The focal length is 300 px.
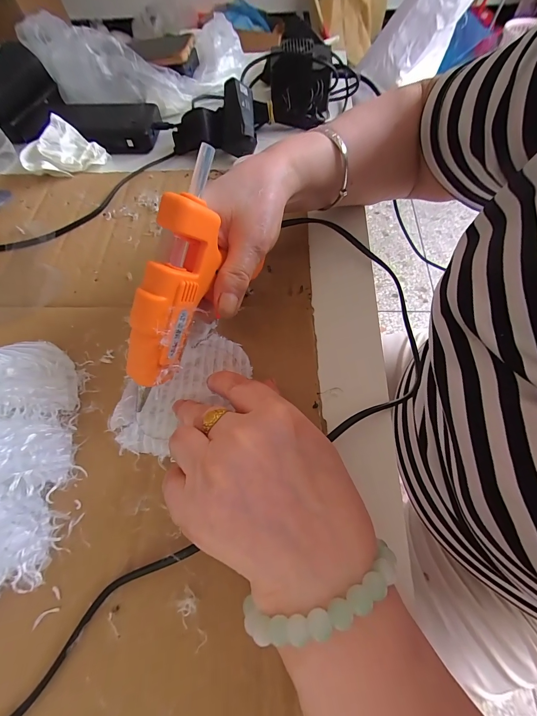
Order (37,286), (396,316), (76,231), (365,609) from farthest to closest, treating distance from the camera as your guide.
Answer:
1. (396,316)
2. (76,231)
3. (37,286)
4. (365,609)

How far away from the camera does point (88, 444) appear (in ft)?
0.679

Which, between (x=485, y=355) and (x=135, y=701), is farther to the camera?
(x=485, y=355)

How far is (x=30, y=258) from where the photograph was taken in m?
0.292

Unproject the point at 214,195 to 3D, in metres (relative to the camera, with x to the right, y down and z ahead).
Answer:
(-0.034, -0.102, 0.188)

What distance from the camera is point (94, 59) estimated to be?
357mm

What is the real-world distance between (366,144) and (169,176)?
21.9cm

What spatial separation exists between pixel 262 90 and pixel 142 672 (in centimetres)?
62.4

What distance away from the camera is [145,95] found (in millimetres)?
386

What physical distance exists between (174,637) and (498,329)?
0.265 m

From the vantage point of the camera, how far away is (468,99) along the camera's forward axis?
225mm

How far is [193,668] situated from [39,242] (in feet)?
1.192

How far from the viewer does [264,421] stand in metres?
0.145

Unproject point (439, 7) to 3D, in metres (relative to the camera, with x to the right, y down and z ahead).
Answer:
(0.790, -1.616, 1.392)

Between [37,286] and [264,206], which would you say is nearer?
[264,206]

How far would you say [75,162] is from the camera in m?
0.347

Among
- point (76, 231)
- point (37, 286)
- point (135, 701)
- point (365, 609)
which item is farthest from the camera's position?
point (76, 231)

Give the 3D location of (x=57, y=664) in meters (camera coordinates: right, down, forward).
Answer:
(-0.109, 0.158, 0.155)

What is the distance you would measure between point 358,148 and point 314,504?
0.268m

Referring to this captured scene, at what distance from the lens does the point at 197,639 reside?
15.9 centimetres

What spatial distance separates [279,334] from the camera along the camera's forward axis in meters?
0.246

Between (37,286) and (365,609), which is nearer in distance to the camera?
(365,609)

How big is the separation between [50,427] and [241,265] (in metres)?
0.163
